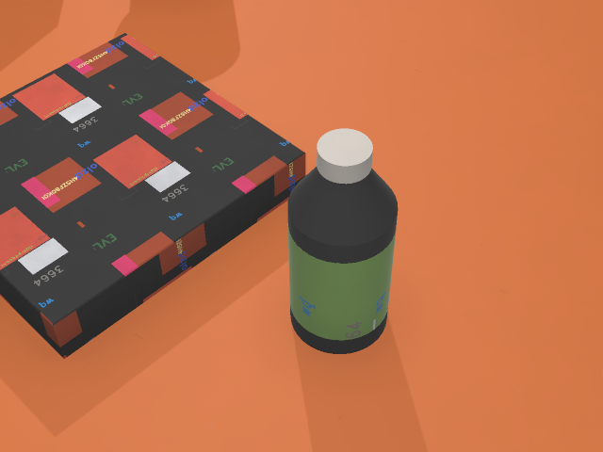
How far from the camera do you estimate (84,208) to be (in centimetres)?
61.5

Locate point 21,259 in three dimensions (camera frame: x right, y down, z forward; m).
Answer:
(-0.178, 0.021, 0.585)

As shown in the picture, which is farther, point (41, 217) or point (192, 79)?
point (192, 79)

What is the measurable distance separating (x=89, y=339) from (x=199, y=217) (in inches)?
4.18

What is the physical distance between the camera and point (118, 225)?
1.982 feet

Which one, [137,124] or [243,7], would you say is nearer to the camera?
[137,124]

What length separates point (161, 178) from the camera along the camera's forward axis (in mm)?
634

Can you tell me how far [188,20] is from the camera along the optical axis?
82.6cm

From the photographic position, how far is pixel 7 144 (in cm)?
66.0

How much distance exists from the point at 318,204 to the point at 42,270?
19.3cm

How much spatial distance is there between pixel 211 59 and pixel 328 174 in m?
0.33

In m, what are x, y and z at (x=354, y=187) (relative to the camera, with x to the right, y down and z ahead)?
(0.029, -0.021, 0.495)

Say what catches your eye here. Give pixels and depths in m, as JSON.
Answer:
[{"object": "box", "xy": [123, 186], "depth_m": 0.629}]

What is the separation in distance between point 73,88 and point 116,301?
0.20 meters

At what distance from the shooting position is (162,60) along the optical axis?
0.73 meters

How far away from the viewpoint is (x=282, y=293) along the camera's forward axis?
610mm

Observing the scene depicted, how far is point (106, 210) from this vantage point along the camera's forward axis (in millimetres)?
614
